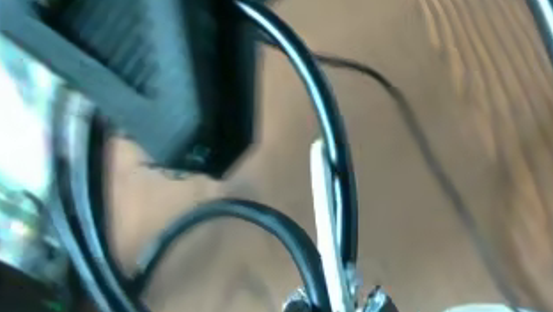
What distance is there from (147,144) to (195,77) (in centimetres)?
1.6

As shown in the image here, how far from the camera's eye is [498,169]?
38.9 centimetres

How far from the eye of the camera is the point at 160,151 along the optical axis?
0.114 meters

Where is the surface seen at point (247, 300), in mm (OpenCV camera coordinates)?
(-21, 110, 446)

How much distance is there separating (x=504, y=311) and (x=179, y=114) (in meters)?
0.289

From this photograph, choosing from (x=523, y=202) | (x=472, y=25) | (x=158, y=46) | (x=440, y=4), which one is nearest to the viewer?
(x=158, y=46)

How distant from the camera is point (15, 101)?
1.079 meters

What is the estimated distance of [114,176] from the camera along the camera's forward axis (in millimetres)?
644

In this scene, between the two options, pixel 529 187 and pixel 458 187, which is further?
pixel 458 187

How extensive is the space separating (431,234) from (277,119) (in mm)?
212

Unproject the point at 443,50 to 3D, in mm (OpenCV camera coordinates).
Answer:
(145, -91, 484)

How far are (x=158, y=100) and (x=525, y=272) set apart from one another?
0.296 metres

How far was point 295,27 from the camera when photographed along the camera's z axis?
623mm

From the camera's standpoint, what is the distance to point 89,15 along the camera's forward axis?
13.5cm

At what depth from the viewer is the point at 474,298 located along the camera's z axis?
348mm

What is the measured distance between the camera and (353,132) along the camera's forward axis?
19.14 inches

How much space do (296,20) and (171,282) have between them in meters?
0.306

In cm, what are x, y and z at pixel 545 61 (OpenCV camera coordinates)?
(20.5, -7.2, 41.9)

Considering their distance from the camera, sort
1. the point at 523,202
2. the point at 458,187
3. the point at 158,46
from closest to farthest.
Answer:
1. the point at 158,46
2. the point at 523,202
3. the point at 458,187

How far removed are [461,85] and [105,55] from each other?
37.2 cm

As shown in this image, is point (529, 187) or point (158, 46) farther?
point (529, 187)

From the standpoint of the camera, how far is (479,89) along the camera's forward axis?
43.9 centimetres
